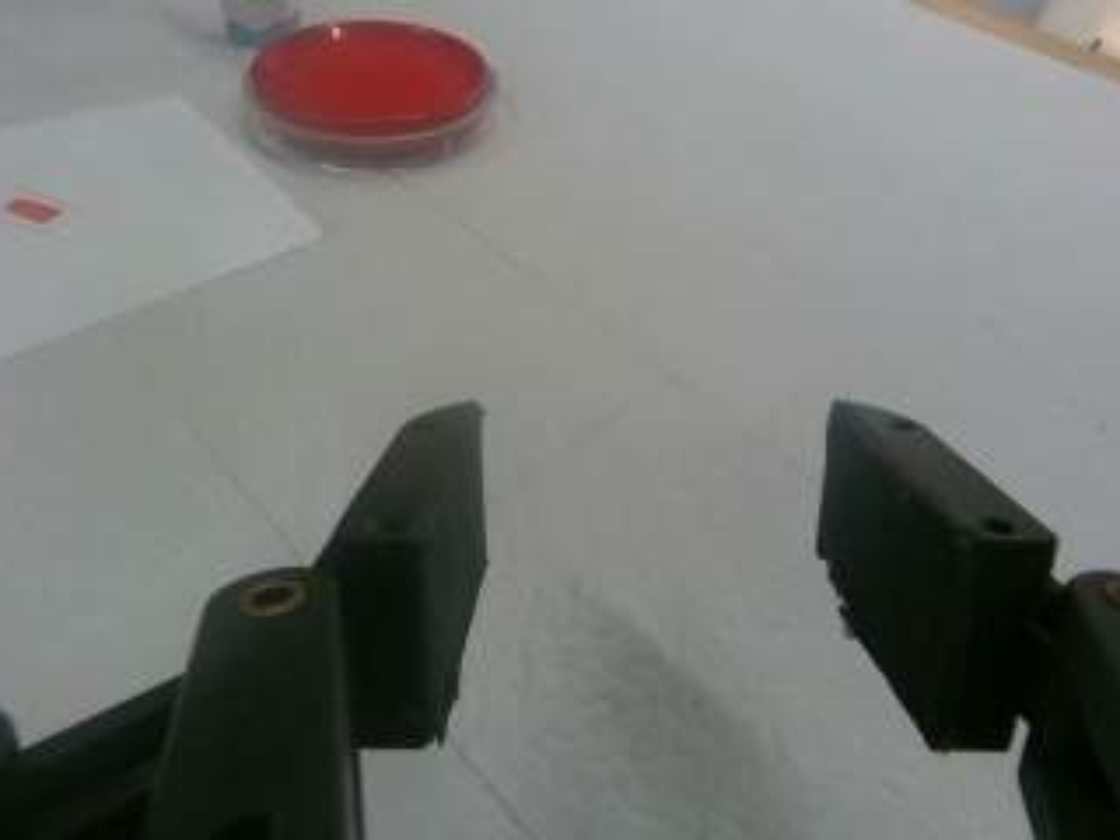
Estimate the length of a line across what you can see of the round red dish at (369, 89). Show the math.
Real span ≈ 7.4 cm
Edges: (250, 91), (491, 91)
Span in the image = 491 − 250 = 241 px
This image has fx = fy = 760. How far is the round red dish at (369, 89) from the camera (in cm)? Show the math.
Depth = focal length × real span / span in the image = 760 × 7.4 / 241 = 23.3 cm
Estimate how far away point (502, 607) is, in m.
0.139
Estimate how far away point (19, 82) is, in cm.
24.9
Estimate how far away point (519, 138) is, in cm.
25.4
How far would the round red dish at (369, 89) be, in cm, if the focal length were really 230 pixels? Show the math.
Depth = focal length × real span / span in the image = 230 × 7.4 / 241 = 7.1 cm
